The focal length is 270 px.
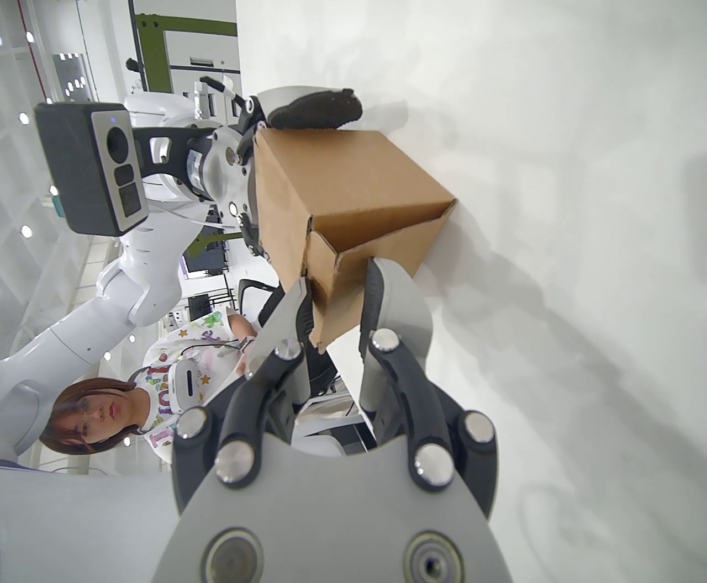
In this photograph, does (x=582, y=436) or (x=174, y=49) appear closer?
(x=582, y=436)

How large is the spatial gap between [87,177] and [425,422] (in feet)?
0.569

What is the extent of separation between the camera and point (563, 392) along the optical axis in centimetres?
10.2

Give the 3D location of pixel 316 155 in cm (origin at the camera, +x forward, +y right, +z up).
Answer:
(12.9, -1.6, 5.9)

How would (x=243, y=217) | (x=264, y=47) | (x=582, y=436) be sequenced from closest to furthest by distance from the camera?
(x=582, y=436)
(x=243, y=217)
(x=264, y=47)

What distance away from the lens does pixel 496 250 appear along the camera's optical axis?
116 millimetres

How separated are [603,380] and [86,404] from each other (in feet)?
3.124

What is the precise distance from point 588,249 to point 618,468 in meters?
0.085

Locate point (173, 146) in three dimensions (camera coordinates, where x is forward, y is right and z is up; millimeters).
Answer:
(194, -135, 99)

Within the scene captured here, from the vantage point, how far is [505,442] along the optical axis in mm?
134

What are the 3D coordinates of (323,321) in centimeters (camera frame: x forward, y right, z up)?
(13.2, -1.3, -2.3)

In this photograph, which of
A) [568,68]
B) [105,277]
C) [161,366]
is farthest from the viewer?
[161,366]

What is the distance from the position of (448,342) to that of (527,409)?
5.2 cm

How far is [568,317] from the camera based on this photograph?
95mm

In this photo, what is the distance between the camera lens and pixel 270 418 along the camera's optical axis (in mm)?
69

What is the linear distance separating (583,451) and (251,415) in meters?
0.132

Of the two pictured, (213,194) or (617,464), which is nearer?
(617,464)

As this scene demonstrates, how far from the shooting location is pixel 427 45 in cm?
12.2

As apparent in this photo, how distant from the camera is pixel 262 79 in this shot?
340 mm

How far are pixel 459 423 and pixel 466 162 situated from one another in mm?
109

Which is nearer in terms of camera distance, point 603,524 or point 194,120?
point 603,524

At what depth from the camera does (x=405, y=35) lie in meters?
0.131

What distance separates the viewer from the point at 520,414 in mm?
123
